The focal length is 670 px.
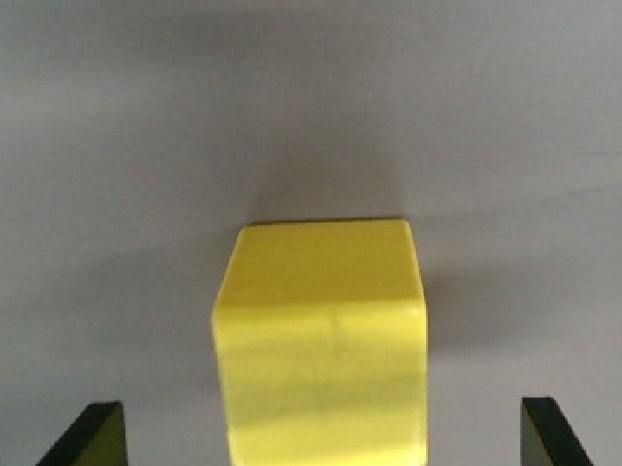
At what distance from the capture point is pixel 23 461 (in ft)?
0.802

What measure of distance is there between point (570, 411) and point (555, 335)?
0.032 meters

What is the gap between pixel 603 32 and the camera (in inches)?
6.75

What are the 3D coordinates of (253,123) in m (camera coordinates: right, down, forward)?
(-0.016, -0.031, 0.188)

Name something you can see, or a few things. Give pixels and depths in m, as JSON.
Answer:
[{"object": "block", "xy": [324, 347], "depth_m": 0.161}]

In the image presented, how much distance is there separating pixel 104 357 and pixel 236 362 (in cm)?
7.8

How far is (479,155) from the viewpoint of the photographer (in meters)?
0.189

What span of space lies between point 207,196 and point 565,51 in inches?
4.31

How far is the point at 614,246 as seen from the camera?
0.199 m

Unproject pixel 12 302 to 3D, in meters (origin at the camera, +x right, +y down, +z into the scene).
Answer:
(-0.091, 0.021, 0.217)

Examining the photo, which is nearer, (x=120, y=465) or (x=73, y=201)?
(x=120, y=465)

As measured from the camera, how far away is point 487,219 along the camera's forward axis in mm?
197

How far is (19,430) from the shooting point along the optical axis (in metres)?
0.239

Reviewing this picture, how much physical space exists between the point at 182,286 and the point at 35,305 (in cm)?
4.6

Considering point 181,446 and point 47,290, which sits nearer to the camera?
point 47,290

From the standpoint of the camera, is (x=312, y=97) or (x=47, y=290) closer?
(x=312, y=97)

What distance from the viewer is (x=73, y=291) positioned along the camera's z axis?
8.45 inches

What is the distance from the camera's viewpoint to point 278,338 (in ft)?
0.527
